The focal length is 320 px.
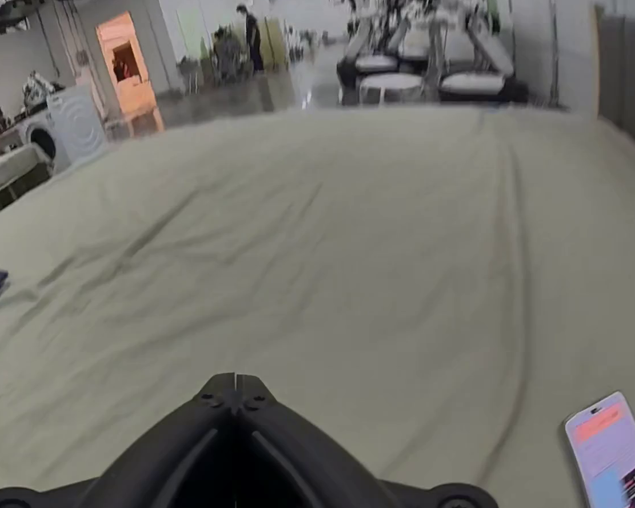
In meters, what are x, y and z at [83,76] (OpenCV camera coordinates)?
(-5.295, -4.320, 5.502)

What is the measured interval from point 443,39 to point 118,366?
434.0 centimetres

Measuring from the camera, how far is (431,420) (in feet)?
0.678

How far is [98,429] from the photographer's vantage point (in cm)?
19.7

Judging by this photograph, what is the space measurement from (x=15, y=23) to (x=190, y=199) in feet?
28.439

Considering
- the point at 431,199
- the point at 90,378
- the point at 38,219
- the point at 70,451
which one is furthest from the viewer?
the point at 38,219

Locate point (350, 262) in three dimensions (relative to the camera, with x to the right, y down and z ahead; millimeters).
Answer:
(36, 9, 356)

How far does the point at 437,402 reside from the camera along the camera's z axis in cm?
21.8

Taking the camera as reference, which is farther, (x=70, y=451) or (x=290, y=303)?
(x=290, y=303)

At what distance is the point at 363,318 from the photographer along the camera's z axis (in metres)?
0.290

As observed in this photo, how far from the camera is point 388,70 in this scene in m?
3.337

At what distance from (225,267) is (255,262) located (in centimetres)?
3.6

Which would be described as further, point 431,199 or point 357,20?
point 357,20

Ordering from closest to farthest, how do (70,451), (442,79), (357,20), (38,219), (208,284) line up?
(70,451)
(208,284)
(38,219)
(442,79)
(357,20)

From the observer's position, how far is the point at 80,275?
1.221 ft

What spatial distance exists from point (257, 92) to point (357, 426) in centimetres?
555.2

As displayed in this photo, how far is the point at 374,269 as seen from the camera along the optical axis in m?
0.343

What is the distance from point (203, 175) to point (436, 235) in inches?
18.49

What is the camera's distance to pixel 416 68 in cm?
419.4

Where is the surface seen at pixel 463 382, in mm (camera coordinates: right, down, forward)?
(116, 96, 228)

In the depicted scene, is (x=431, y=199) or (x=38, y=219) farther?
(x=38, y=219)

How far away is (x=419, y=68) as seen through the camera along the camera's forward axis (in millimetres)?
4196

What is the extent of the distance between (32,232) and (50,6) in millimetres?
8417
